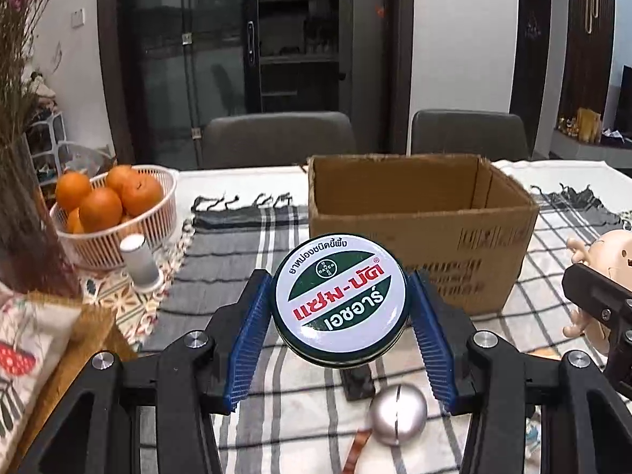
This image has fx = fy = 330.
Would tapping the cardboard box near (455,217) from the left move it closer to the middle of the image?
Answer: no
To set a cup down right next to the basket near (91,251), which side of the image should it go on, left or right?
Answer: left
